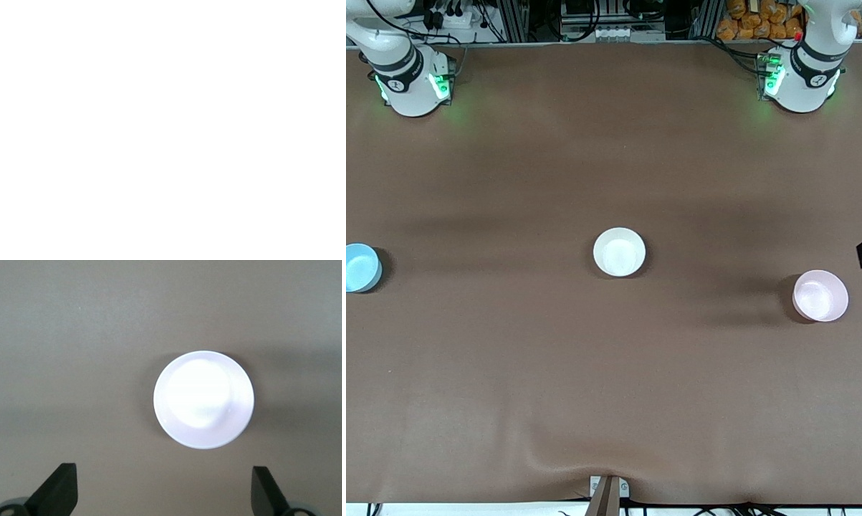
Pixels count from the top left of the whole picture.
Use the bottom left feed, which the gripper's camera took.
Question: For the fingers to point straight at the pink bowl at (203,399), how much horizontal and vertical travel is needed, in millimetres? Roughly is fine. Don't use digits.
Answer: Right thirty-six millimetres, then up four millimetres

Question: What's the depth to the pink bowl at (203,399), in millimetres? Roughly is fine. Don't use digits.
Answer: Three hundred ninety-one millimetres

